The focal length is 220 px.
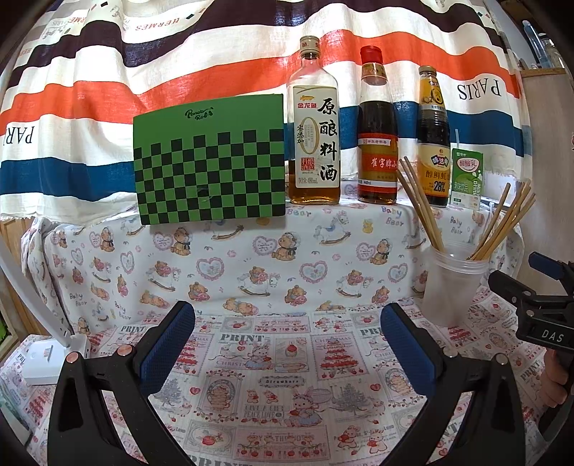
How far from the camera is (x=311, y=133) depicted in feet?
0.832

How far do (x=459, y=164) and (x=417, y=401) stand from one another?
375 mm

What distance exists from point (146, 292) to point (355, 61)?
467 millimetres

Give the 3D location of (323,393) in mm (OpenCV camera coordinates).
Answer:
(36, 144, 168)

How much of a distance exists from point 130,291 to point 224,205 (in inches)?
8.04

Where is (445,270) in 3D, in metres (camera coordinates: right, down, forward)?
(0.196, 0.039, 0.218)

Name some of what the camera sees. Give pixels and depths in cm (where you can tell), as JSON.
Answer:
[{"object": "cup", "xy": [454, 287], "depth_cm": 21.0}, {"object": "white box", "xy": [40, 362]}, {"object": "green checkered box", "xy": [210, 161], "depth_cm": 20.7}]

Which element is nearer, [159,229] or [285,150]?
[159,229]

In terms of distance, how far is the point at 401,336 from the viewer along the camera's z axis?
77mm

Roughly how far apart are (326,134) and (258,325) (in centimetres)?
26.2

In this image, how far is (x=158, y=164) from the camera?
20.1 centimetres

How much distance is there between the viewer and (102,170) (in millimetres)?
234

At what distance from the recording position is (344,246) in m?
0.275

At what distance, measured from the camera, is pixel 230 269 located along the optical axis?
269 mm

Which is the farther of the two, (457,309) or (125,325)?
(125,325)

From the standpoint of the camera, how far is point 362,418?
0.437 ft

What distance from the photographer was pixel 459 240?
0.283 m

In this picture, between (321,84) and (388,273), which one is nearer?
(321,84)
